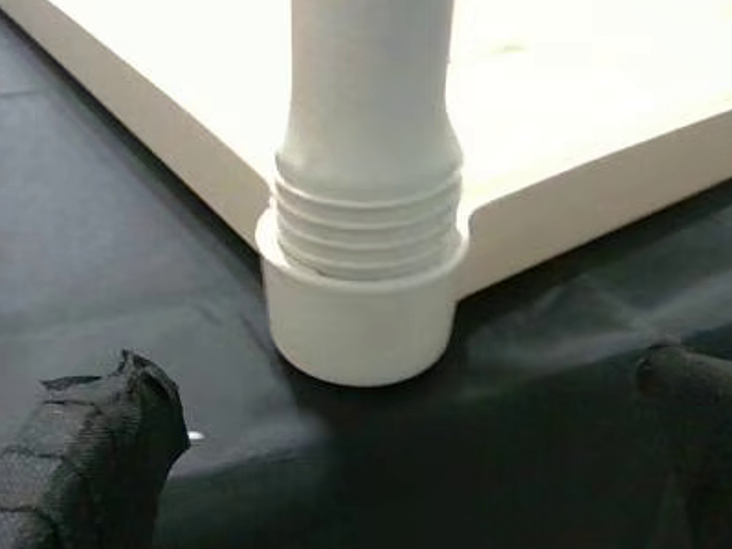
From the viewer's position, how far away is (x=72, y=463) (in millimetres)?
71

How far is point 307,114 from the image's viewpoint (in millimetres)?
172

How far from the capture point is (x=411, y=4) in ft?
0.515

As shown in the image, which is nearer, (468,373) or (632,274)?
(468,373)

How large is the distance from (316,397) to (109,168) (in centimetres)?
16.4

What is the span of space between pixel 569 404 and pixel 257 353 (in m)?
0.088

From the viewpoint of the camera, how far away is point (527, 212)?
0.228 meters

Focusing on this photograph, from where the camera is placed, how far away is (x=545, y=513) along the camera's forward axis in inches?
8.42

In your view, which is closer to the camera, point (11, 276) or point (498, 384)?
point (498, 384)

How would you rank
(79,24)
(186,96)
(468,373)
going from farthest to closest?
(79,24)
(186,96)
(468,373)

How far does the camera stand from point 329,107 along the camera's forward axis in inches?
6.64

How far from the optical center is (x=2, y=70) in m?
0.405

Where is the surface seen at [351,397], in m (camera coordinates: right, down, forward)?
(-0.004, 0.033, 0.198)

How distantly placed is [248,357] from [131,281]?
58 millimetres

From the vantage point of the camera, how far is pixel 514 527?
21.1 centimetres

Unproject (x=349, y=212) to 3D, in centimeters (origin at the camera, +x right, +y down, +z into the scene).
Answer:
(-0.4, -1.4, 17.9)

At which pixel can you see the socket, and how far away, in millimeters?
(362, 333), 193 millimeters

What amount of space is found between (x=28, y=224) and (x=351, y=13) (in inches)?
6.70
